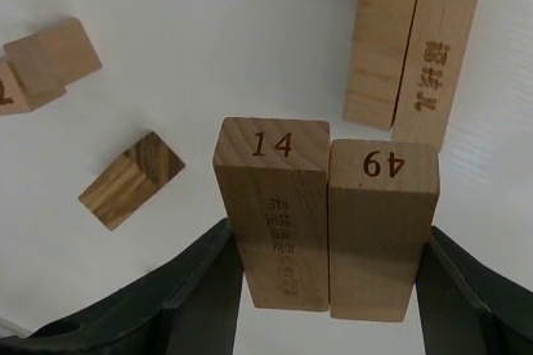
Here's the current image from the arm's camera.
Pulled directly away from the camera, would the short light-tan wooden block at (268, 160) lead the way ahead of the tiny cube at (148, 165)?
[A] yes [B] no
[B]
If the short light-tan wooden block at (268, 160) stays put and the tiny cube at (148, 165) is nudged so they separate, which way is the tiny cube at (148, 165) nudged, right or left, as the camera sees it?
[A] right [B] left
[B]
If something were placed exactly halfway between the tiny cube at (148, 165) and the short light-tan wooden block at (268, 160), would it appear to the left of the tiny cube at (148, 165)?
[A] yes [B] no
[B]
